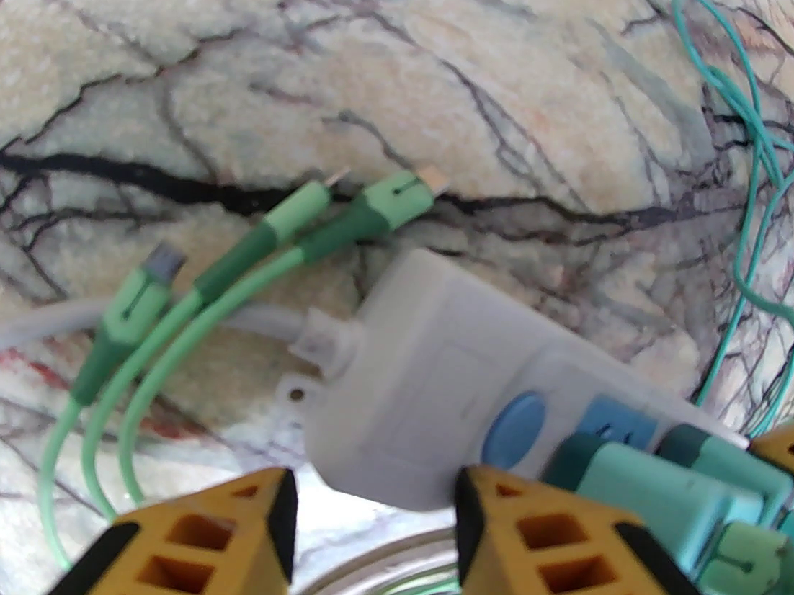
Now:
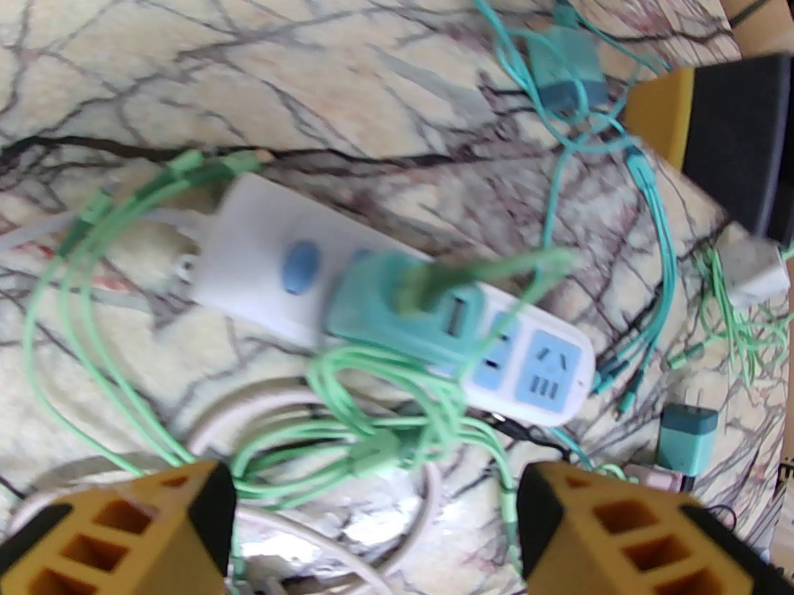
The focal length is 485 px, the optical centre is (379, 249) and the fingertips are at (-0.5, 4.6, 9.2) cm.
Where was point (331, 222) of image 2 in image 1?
[567, 355]
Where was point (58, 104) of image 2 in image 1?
[40, 87]
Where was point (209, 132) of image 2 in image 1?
[346, 156]
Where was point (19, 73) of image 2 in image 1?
out of view
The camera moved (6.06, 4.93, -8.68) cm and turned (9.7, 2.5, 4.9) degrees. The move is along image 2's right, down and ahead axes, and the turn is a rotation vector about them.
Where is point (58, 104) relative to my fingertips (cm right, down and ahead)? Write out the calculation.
In image 1: (40, 87)
Lens distortion: too large to triangulate
Depth by eye ≈ 17.1 cm
Right of the camera ≈ -14.3 cm
Down from the camera ≈ -6.5 cm
Offset = (right, down, depth) − fingertips = (-14.3, -6.5, 17.1) − (-0.5, 4.6, 9.2) = (-13.8, -11.1, 7.9) cm
Between the fingers? no
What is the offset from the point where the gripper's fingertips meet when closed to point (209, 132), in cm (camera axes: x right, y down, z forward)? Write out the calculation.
In image 1: (346, 156)
Lens distortion: too large to triangulate
Depth by eye ≈ 19.6 cm
Right of the camera ≈ -7.4 cm
Down from the camera ≈ -5.1 cm
Offset = (right, down, depth) − fingertips = (-7.4, -5.1, 19.6) − (-0.5, 4.6, 9.2) = (-6.9, -9.7, 10.4) cm
Between the fingers? no
